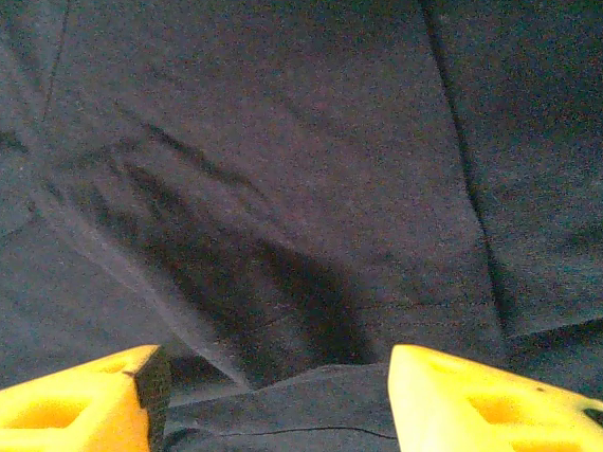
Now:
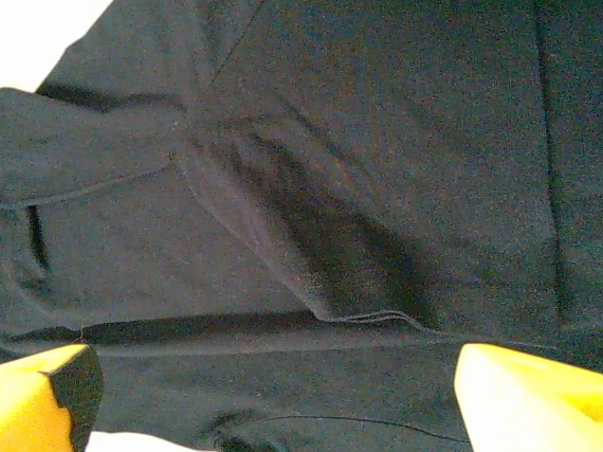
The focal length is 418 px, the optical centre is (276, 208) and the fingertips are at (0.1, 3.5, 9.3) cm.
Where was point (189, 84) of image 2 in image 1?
[20, 117]
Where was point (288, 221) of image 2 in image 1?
[178, 277]
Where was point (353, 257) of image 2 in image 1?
[264, 304]
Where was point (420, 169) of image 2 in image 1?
[318, 179]
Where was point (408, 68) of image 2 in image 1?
[277, 62]
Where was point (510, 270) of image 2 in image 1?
[440, 283]
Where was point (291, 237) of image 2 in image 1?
[187, 298]
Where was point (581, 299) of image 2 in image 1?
[525, 307]
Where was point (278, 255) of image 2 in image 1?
[179, 322]
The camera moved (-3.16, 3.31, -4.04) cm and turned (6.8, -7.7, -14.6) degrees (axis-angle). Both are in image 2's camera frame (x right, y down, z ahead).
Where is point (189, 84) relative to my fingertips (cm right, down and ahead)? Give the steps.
Same point in image 1: (20, 117)
Lens distortion: small
Without the rotation = (20, 117) rotated by (-6.8, 7.7, 14.6) degrees = (118, 123)
Disparity in x = 118 - 189 = -71 px
Pixels from centre = 118 - 276 = -158 px
Depth = (focal length * move right - pixels from centre * move ahead) / disparity = (418 * (-3.16) - (-158) * (-4.04)) / (-71) = (-1320.88 - 638.32) / (-71) = -1959.2 / (-71) = 27.6 cm
Right of the camera = (x - centre x) * depth / focal length = (189 - 276) * 27.6 / 418 = -5.7 cm
Down from the camera = (y - centre y) * depth / focal length = (84 - 208) * 27.6 / 418 = -8.2 cm
From the fingertips = (right, down, depth) - fingertips = (-5.7, -8.2, 27.6) - (0.1, 3.5, 9.3) = (-5.8, -11.7, 18.3) cm
Is that point where the fingertips would close? no
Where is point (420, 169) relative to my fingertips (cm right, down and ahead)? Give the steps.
Same point in image 1: (318, 179)
Lens distortion: small
Without the rotation = (318, 179) rotated by (-6.8, 7.7, 14.6) degrees = (375, 247)
Disparity in y = 247 - 169 = 78 px
Pixels from centre = 247 - 208 = 39 px
Depth = (focal length * move down - pixels from centre * move ahead) / disparity = (418 * 3.31 - 39 * (-4.04)) / 78 = (1383.58 - (-157.56)) / 78 = 1541.14 / 78 = 19.8 cm
Right of the camera = (x - centre x) * depth / focal length = (420 - 276) * 19.8 / 418 = 6.8 cm
Down from the camera = (y - centre y) * depth / focal length = (169 - 208) * 19.8 / 418 = -1.8 cm
From the fingertips = (right, down, depth) - fingertips = (6.8, -1.8, 19.8) - (0.1, 3.5, 9.3) = (6.7, -5.3, 10.5) cm
Is that point where the fingertips would close? no
